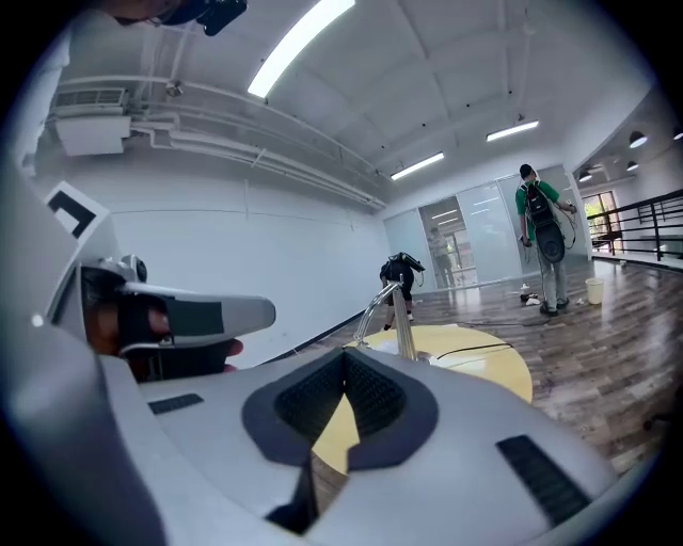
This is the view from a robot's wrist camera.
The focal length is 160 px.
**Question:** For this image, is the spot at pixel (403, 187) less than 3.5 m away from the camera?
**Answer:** No.

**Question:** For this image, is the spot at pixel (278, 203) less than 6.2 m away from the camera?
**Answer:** Yes.

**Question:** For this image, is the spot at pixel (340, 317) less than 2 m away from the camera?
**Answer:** No.

